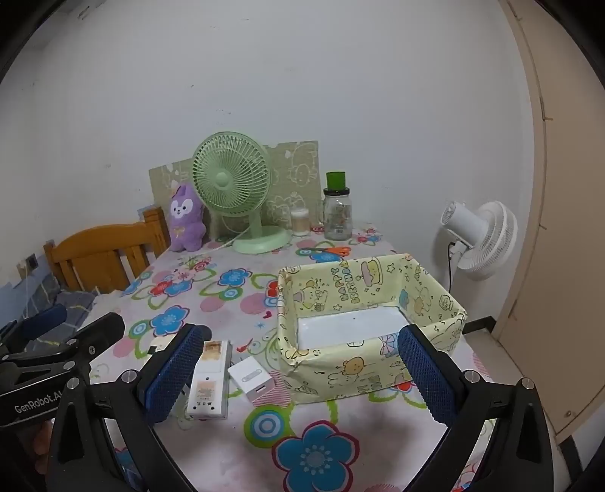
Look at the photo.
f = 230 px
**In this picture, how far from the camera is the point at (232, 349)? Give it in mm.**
Roughly 316mm.

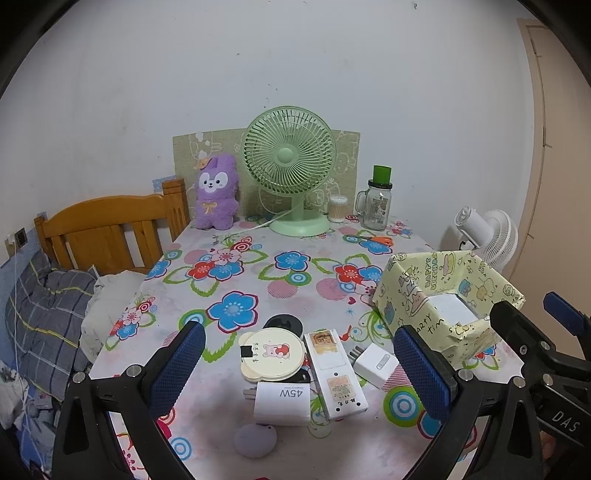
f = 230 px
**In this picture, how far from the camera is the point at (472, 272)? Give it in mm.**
Roughly 322mm.

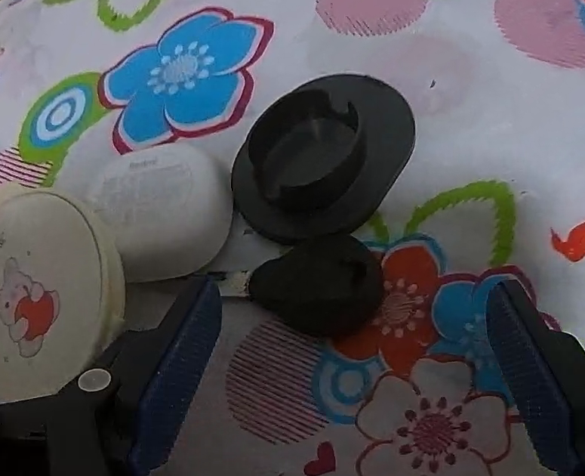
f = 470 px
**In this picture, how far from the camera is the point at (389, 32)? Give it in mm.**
Roughly 184mm.

